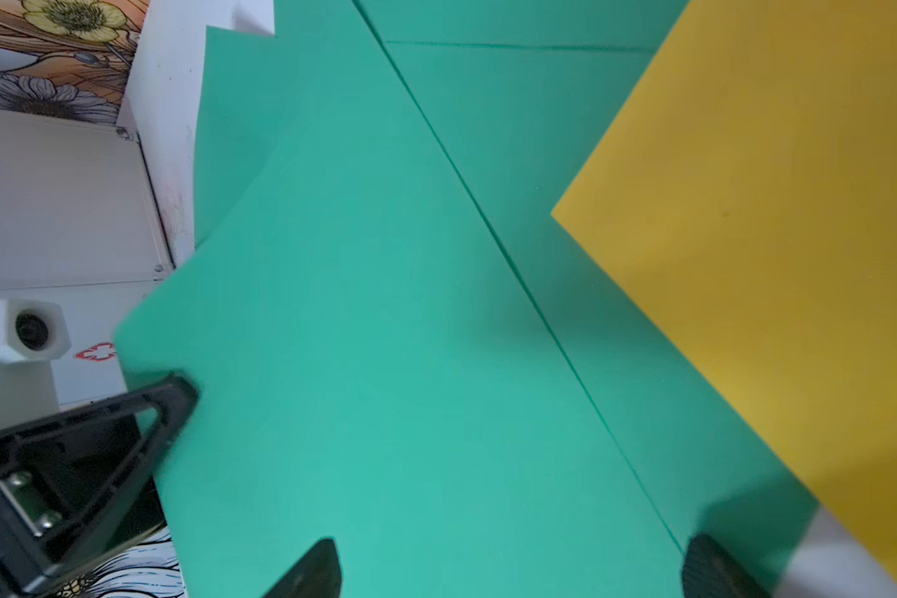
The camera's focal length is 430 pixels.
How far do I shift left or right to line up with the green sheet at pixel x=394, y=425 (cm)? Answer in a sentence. Taken left-right from the claw, the green sheet at pixel x=394, y=425 is located 4 cm to the left.
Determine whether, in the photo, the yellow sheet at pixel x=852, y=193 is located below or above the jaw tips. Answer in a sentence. In the photo, the yellow sheet at pixel x=852, y=193 is above the jaw tips.
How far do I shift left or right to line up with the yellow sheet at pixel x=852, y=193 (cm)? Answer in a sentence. Taken left-right from the claw, the yellow sheet at pixel x=852, y=193 is located 6 cm to the right.
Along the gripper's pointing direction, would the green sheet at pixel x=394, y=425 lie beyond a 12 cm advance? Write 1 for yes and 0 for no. 0
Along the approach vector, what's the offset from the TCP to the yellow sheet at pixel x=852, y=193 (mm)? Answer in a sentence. The approach-axis offset between the TCP and the yellow sheet at pixel x=852, y=193 is 11 mm.
